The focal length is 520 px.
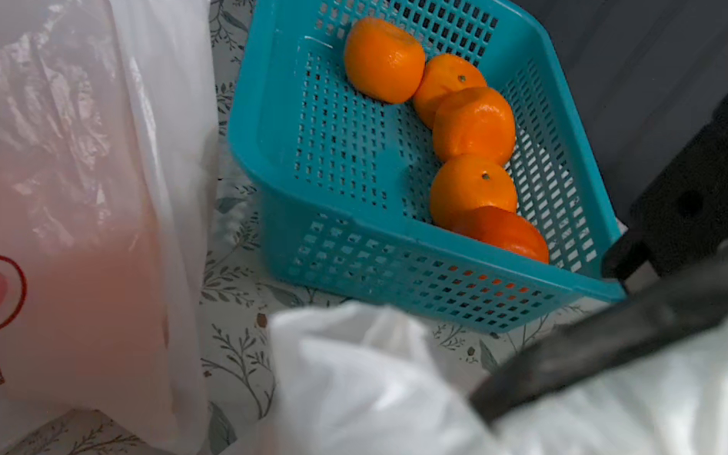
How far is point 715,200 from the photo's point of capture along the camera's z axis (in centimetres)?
10.1

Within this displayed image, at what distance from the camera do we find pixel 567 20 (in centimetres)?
59.7

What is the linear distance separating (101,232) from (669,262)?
7.83 inches

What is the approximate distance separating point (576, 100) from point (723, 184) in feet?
1.846

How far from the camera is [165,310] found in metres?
0.233

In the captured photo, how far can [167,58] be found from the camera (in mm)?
241

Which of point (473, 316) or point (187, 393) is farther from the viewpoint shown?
point (473, 316)

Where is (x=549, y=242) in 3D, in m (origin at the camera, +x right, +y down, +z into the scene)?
(0.147, 0.012, 0.395)

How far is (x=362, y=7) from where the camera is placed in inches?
21.22

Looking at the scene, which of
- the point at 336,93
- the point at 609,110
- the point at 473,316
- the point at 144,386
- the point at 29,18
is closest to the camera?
the point at 29,18

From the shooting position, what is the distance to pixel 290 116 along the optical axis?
45.9cm

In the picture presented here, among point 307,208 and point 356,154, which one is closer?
point 307,208

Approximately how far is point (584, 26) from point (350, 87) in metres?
0.279

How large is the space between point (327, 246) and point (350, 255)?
15mm

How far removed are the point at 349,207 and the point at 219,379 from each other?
0.118m

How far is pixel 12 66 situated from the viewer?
0.203 metres

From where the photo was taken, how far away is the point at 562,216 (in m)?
0.397

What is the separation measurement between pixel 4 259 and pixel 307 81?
332 mm

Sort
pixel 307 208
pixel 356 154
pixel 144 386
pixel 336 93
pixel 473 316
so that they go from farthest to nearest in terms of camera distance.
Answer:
pixel 336 93
pixel 356 154
pixel 473 316
pixel 307 208
pixel 144 386

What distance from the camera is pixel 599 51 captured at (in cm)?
58.5

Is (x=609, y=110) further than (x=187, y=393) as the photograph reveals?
Yes

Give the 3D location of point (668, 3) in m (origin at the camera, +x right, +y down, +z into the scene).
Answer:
(0.312, -0.212, 0.527)

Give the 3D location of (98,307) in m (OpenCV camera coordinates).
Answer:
(-0.101, 0.031, 0.218)
